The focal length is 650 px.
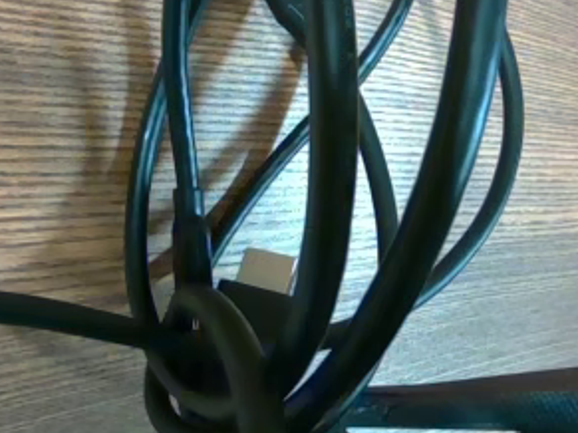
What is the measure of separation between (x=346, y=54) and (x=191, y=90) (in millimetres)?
105

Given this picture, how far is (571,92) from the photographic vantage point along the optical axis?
293 millimetres

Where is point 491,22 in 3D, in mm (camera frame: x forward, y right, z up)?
(72, 22, 21)

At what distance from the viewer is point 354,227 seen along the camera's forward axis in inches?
8.71

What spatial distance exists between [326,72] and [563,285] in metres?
0.285

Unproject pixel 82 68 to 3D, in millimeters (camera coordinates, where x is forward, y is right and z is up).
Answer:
(154, -49, 35)

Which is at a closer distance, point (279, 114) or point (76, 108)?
point (76, 108)

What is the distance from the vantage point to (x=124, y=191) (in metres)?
0.166

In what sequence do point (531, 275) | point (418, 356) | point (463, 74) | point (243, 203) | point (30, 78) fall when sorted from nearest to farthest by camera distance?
point (463, 74), point (30, 78), point (243, 203), point (418, 356), point (531, 275)

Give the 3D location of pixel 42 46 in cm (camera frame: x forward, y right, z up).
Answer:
(14.7, -5.6, 3.9)

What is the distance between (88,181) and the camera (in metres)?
0.159

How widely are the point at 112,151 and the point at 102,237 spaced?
2.2 cm

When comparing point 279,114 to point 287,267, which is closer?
point 287,267

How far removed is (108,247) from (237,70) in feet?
0.198

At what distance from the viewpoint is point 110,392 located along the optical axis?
0.172m

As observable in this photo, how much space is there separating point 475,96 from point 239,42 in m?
0.117

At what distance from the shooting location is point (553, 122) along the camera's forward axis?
0.288 metres

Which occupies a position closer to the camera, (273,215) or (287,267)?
(287,267)

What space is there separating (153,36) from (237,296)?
6.9cm

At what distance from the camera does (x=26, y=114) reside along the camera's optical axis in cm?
14.7

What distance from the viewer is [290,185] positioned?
0.655ft

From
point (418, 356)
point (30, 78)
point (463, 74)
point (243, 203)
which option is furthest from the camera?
point (418, 356)

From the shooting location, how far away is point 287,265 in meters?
0.164
